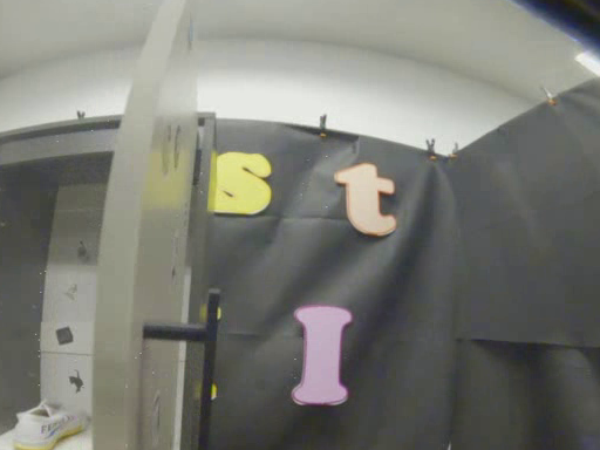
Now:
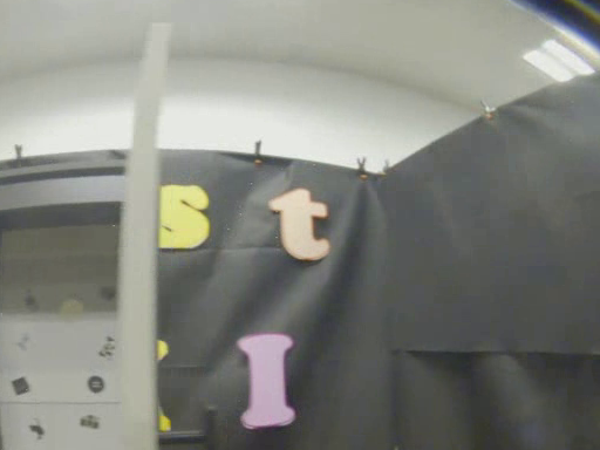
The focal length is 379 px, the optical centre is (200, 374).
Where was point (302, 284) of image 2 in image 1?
[366, 259]
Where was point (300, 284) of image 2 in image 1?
[364, 258]
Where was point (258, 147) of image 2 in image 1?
[323, 121]
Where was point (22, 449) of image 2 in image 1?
[58, 399]
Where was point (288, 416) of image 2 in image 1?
[341, 395]
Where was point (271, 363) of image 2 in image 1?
[328, 338]
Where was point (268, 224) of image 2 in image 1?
[333, 196]
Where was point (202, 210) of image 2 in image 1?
[264, 178]
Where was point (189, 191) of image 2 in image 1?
[251, 159]
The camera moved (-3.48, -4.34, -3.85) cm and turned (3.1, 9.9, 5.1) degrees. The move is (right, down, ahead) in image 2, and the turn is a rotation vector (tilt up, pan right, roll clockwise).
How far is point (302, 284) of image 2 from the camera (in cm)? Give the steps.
Same point in image 1: (366, 259)
Lens distortion: too large to triangulate
Depth ~ 103.8 cm
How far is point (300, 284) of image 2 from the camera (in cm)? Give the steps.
Same point in image 1: (364, 258)
Lens distortion: too large to triangulate
Depth ~ 103.9 cm
